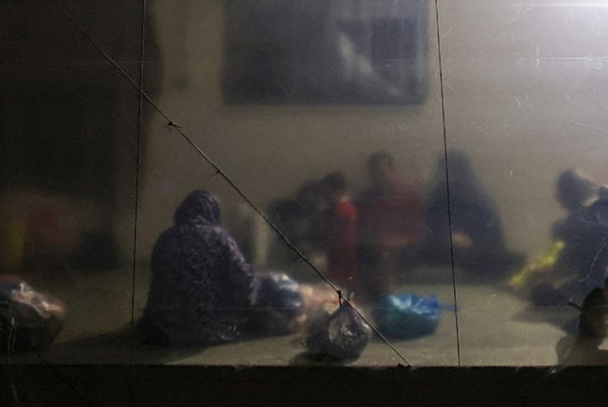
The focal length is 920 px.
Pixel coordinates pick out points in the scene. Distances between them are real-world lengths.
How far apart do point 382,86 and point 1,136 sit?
1.64 metres

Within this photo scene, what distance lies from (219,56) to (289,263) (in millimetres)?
928

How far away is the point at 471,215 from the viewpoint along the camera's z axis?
12.7 ft

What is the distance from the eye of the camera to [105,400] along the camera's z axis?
409cm

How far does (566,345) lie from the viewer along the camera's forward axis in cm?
389

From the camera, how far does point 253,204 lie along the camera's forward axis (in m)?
3.93

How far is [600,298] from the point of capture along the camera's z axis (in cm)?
386

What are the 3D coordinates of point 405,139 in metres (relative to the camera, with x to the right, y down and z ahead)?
(0.43, -0.27, 3.88)

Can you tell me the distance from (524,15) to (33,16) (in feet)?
6.93

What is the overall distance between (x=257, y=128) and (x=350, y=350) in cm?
101

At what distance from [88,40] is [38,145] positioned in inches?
19.5

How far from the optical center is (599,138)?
12.5 feet

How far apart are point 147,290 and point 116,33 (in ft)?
3.63

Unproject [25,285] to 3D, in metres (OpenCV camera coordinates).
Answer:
(-1.17, 0.33, 4.04)

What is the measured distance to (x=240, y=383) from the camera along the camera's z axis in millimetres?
4013

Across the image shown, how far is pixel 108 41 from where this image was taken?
3968 mm

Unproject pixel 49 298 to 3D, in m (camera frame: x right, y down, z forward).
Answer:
(-1.07, 0.39, 4.04)

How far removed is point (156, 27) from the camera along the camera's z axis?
3.94 meters
